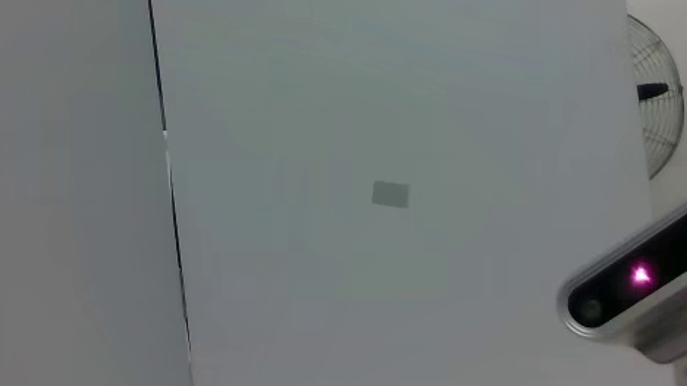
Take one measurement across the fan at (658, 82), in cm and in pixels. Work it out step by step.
Actual span: about 32.3 cm
Opposite edges: (651, 30), (669, 159)
Span in the image = sqrt((669 - 651)^2 + (159 - 30)^2) = 130 px
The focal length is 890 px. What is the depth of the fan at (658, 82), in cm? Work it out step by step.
Distance = focal length * actual span / span in the image = 890 * 32.3 / 130 = 221.1 cm
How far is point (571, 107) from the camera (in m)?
0.718
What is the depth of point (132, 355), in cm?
69.5
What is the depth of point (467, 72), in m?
0.736
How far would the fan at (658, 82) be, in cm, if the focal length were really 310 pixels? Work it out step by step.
Distance = focal length * actual span / span in the image = 310 * 32.3 / 130 = 77.0 cm
